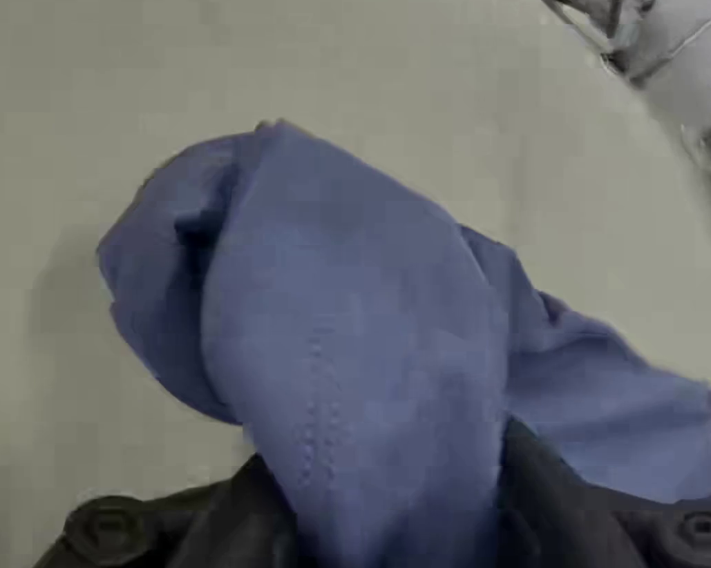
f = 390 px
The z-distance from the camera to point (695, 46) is 75.7 inches.
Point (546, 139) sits 12.6 inches from the camera.
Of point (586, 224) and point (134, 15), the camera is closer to point (134, 15).
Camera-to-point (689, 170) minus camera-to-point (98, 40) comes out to 22.4 inches.
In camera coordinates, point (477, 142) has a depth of 10.3 inches.
